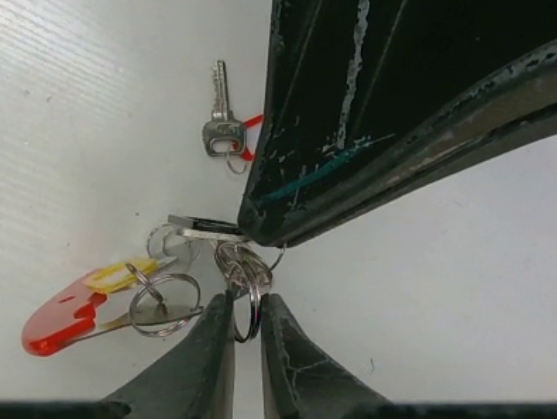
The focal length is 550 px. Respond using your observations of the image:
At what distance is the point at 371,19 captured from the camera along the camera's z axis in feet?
0.361

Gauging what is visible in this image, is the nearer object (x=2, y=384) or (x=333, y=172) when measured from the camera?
(x=333, y=172)

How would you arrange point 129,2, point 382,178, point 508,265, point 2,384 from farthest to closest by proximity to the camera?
point 508,265 > point 129,2 > point 2,384 > point 382,178

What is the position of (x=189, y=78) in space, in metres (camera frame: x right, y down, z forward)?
(-0.048, -0.070, 0.297)

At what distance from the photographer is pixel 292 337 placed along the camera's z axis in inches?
4.28

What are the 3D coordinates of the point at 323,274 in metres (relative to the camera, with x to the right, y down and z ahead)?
(0.027, 0.039, 0.332)

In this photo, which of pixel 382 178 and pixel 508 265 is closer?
pixel 382 178

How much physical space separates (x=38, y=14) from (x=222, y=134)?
10.7cm

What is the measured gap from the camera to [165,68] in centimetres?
29.2

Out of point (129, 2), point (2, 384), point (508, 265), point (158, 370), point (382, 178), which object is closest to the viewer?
point (158, 370)

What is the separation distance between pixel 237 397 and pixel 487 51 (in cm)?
26.0

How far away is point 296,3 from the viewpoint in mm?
121

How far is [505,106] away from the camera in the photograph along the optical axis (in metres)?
0.092

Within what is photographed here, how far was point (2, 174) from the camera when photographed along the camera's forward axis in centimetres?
25.9

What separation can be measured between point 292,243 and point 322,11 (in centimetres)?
5.4

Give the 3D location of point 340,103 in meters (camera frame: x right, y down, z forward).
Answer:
(0.013, -0.022, 0.118)

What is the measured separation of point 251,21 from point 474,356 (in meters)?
0.265

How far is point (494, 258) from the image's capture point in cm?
38.8

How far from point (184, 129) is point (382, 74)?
7.86 inches

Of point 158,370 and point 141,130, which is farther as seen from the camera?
point 141,130

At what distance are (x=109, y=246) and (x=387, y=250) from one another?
0.171m

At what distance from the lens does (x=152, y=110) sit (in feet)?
0.949

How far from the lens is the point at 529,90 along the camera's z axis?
0.286 feet
